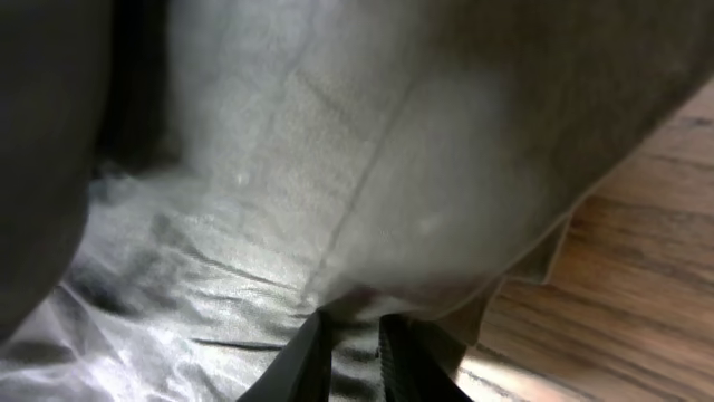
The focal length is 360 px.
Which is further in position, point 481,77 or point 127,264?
point 127,264

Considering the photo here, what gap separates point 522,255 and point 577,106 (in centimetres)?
3.1

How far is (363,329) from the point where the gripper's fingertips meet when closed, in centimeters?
0.4

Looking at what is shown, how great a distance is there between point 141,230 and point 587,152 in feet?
0.42

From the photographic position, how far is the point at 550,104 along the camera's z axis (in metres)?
0.07

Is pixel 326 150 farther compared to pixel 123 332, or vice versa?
pixel 123 332

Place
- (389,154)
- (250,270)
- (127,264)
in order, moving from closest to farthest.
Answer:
(389,154)
(250,270)
(127,264)

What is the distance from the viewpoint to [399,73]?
0.07m

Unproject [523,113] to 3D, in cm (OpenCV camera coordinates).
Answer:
(3.2, -1.6, 6.8)

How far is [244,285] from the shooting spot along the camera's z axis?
10.9cm

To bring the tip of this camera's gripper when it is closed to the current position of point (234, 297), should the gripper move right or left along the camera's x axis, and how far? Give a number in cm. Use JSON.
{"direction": "left", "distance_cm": 3.7}

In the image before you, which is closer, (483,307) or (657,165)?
(657,165)

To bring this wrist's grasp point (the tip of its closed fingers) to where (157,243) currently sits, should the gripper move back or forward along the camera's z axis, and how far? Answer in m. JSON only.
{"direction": "forward", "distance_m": 0.024}

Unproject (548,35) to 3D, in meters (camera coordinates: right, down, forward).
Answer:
(0.034, -0.028, 0.062)

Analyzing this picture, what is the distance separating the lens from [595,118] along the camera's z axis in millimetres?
65

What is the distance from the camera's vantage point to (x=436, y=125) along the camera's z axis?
0.07 meters

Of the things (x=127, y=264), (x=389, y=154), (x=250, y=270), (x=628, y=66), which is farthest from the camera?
(x=127, y=264)

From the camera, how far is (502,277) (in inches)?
3.18

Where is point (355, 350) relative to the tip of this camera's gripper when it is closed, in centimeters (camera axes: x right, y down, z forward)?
(0.1, 0.7, 0.6)

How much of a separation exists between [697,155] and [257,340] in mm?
116

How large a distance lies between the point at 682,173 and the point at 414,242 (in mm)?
51

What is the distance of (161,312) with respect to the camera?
13.0 centimetres

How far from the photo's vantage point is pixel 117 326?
5.74 inches

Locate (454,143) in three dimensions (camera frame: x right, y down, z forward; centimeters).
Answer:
(2.1, -1.2, 7.5)

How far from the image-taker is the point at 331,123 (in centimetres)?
8.3

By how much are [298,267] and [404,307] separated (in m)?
0.03

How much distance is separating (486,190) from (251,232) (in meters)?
0.06
